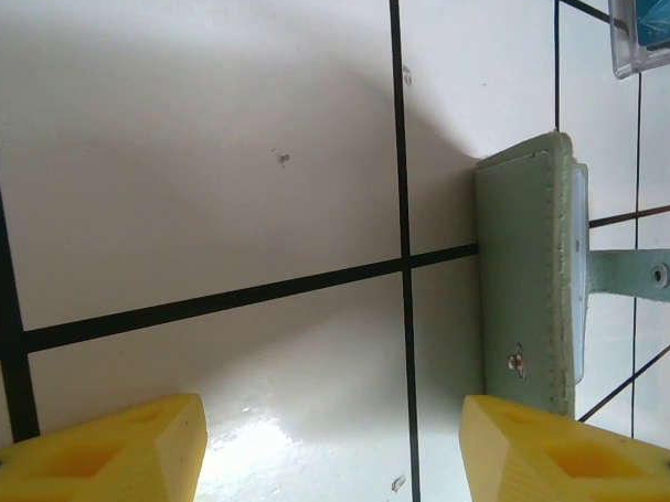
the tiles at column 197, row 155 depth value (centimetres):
9
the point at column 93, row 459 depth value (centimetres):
7
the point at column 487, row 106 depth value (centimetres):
16
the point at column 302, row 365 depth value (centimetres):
11
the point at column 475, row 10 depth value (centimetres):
15
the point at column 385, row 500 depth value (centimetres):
13
